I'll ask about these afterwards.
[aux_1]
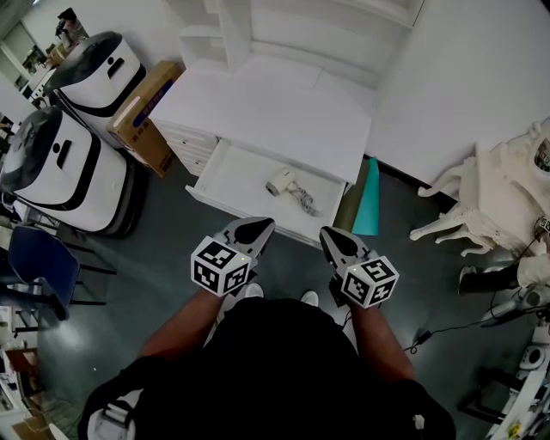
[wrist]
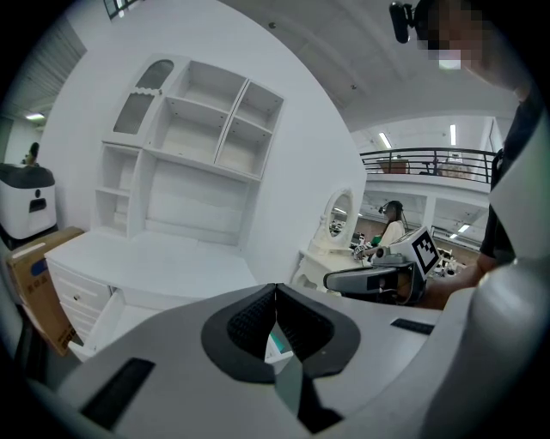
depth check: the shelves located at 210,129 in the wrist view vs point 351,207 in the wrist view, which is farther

Point 351,207 in the wrist view

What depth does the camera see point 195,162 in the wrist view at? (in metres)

0.623m

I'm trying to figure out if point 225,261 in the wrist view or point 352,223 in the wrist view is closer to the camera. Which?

Point 225,261 in the wrist view

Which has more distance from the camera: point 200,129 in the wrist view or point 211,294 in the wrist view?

Point 200,129 in the wrist view

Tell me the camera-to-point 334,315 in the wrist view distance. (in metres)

0.057m

